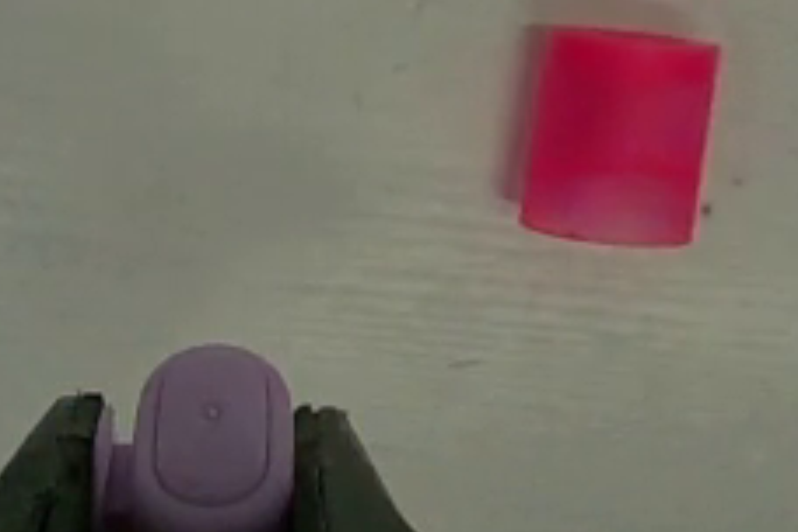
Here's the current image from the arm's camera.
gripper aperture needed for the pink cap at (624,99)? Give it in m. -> Approx. 0.026 m
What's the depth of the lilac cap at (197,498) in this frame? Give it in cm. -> Approx. 11.4 cm
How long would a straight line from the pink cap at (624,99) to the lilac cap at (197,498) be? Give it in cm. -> Approx. 10.9 cm
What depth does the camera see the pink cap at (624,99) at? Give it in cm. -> Approx. 19.9 cm
